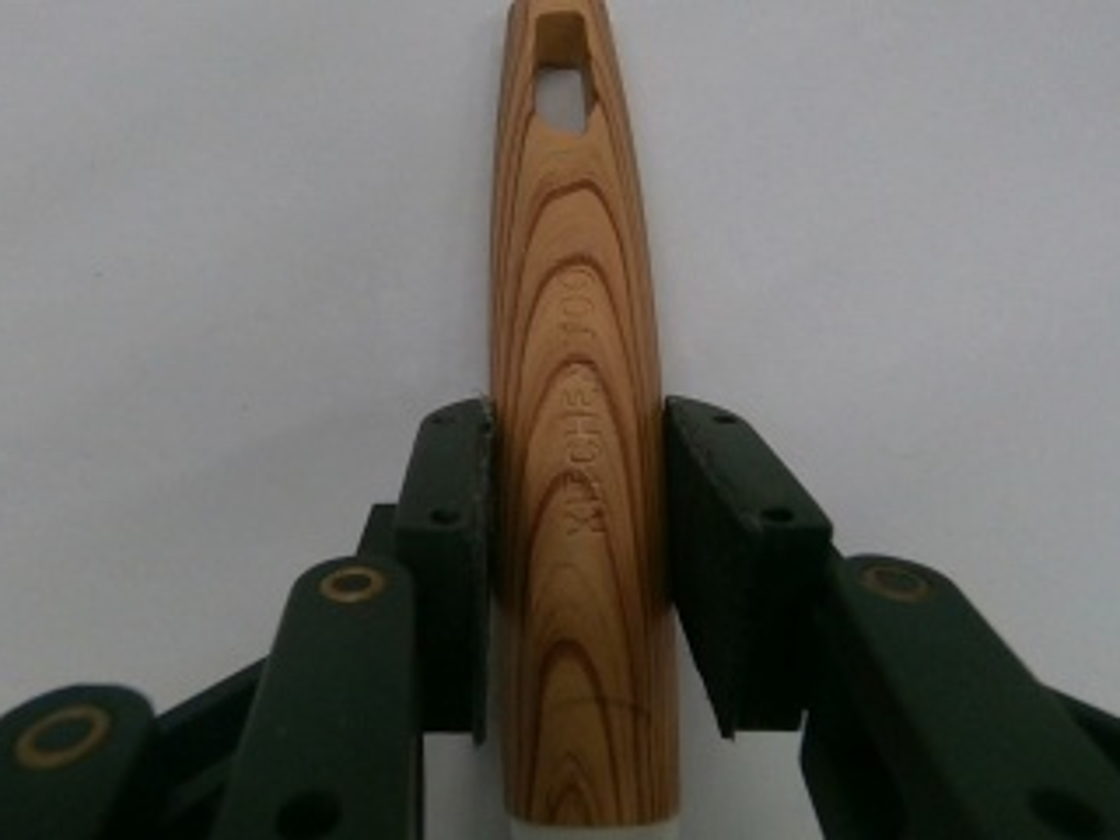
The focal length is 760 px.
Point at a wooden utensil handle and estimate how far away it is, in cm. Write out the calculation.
Position in the image: (579, 316)
Opposite edges: (495, 420), (660, 416)
Span in pixels = sqrt((660 - 495)**2 + (420 - 416)**2) = 165 px
Physical span ~ 2.0 cm
Distance = focal length * physical span / span in pixels = 760 * 2.0 / 165 = 9.2 cm
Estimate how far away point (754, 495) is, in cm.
7.5
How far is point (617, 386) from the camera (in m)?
0.091
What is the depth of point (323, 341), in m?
0.118
